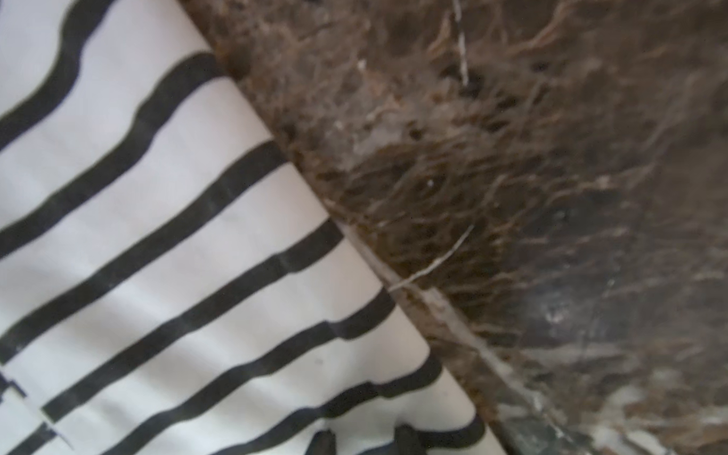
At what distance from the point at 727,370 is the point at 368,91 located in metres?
0.093

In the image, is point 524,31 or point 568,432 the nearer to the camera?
point 524,31

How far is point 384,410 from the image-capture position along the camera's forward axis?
84mm

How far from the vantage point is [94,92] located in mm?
69

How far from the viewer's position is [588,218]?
0.235 feet

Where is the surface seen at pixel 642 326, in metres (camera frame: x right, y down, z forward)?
(0.059, 0.020, 0.076)

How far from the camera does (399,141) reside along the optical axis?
7.3 centimetres

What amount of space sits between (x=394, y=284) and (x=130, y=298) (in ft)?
0.200

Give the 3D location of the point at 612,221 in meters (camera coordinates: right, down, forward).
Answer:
(0.049, -0.001, 0.071)

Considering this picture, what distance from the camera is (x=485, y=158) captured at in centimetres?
7.2

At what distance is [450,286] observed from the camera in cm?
8.0

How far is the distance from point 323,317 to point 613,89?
0.069m

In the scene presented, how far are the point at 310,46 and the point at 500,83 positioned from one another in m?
0.036

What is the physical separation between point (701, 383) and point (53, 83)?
0.476 feet

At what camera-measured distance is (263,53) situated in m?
0.073

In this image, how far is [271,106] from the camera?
7.5cm

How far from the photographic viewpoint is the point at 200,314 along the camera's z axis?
0.269 feet

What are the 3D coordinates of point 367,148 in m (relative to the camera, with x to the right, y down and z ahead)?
(0.001, -0.015, 0.075)

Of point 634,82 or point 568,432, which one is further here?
point 568,432
